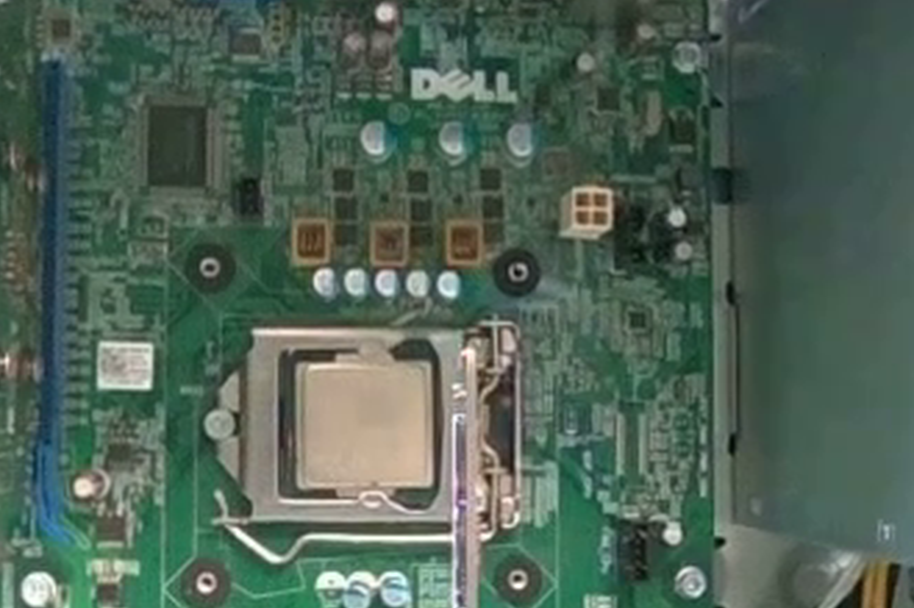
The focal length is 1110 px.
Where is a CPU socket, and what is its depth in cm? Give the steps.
Location: (337, 445)
Opposite edges: (337, 522), (341, 331)
Apparent span = √((341 − 337)² + (522 − 331)²) = 191 px
Physical span ≈ 4.6 cm
Distance from the camera = focal length × physical span / apparent span = 1110 × 4.6 / 191 = 26.7 cm
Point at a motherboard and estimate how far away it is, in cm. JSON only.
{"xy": [195, 320], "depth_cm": 26.5}
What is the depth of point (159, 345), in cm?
26.4
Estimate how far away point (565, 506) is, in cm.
27.2
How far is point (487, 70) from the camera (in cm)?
27.5
